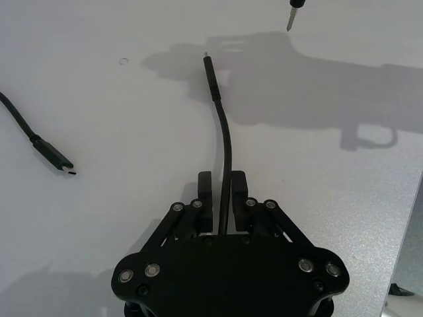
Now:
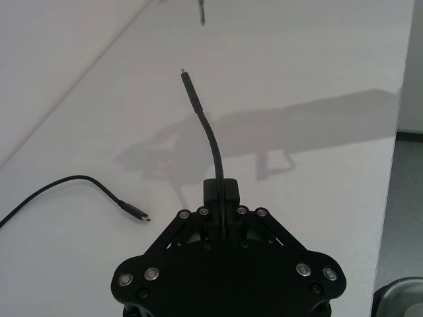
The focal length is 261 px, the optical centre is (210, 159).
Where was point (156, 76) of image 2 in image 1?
out of view
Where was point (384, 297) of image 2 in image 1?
hidden
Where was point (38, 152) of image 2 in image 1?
out of view
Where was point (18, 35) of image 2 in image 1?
out of view
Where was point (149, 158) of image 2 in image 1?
[95, 82]
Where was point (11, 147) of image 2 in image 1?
out of view
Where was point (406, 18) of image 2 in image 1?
out of view
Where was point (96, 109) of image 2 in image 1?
out of view
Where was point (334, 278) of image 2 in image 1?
on the gripper
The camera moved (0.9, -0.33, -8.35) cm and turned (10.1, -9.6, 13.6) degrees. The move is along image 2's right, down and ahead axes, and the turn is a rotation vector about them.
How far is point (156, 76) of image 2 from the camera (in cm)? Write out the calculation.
In image 1: out of view, so can't triangulate
Estimated depth ~ 43.4 cm
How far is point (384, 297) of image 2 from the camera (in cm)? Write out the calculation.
In image 1: hidden, so can't triangulate
Estimated depth ~ 71.8 cm
